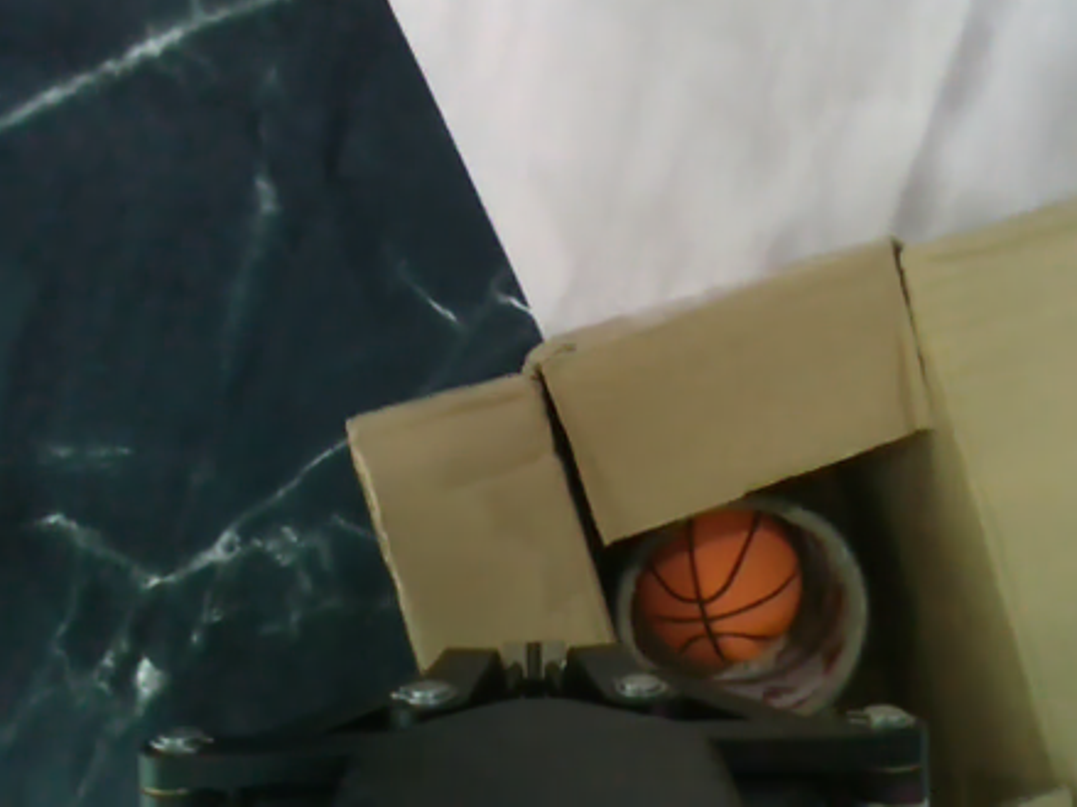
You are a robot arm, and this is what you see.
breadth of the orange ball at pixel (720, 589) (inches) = 2.3
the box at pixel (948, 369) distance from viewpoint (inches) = 12.1
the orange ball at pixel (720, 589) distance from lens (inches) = 15.2
